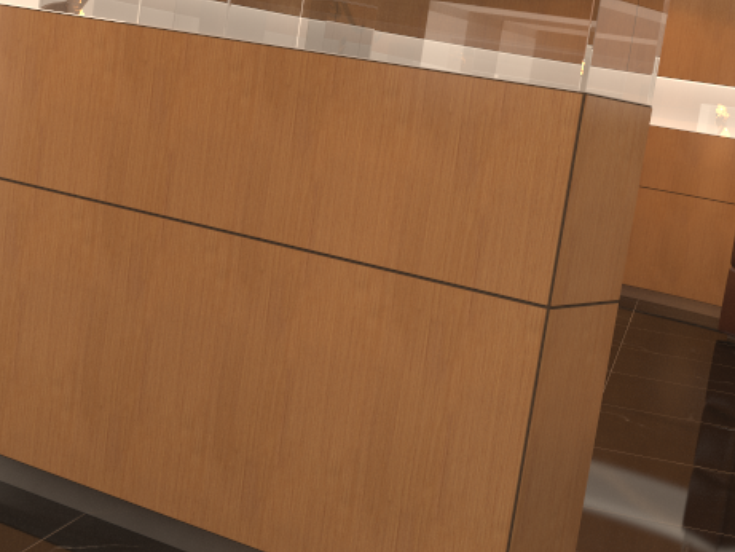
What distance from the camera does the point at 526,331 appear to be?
3394 millimetres

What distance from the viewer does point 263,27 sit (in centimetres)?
383

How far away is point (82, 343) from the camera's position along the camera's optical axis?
13.9 feet

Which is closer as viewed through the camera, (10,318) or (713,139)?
(10,318)

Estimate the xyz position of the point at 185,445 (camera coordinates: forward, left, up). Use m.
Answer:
(4.01, 0.50, -0.48)

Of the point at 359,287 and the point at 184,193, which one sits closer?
the point at 359,287

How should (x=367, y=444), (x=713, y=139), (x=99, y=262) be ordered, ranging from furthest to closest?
(x=713, y=139)
(x=99, y=262)
(x=367, y=444)

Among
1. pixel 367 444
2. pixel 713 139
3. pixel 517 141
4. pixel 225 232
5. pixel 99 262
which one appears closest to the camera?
pixel 517 141

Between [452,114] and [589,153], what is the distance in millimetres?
364

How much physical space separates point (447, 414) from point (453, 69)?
856 mm

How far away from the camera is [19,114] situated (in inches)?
171

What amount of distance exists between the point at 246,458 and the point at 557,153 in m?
1.24

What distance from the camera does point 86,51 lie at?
418cm

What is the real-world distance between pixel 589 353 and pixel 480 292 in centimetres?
35

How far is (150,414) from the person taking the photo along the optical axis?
13.4ft

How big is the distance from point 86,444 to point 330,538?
0.89m

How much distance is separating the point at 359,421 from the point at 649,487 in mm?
2236

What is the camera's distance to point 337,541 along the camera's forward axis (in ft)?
12.2

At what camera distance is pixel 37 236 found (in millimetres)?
4315

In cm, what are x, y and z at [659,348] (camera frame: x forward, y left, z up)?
(919, -192, -48)

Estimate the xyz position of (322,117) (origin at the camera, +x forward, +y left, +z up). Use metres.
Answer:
(3.72, 0.11, 0.41)

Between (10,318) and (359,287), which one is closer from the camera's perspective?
(359,287)

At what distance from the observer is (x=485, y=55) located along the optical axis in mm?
3446
